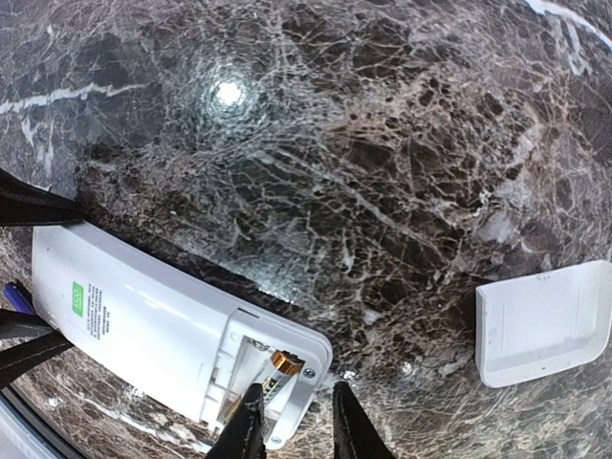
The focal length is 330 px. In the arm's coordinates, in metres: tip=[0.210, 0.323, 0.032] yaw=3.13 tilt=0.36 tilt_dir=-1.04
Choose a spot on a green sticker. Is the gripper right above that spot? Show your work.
Green sticker: pixel (77, 291)
Where the gripper would land: (303, 380)
Offset right in the picture ~ -0.091 m
Offset up in the picture ~ 0.026 m
Picture right, in the arm's axes = (cos(yaw), sin(yaw)) = (cos(3.13), sin(3.13)) = (-1.000, 0.012)
Picture up, in the arm's axes = (-sin(yaw), cos(yaw)) = (-0.012, -1.000)
Move = offset right * picture right + offset up * picture up = -0.091 * (-1.000, 0.012) + 0.026 * (-0.012, -1.000) = (0.091, -0.027) m
New position = tip + move = (0.210, 0.323) + (0.091, -0.027) = (0.301, 0.296) m
Length of the move = sqrt(0.091**2 + (-0.027)**2) = 0.095 m
Lined up (within 0.02 m)? 0.095 >= 0.02, so no
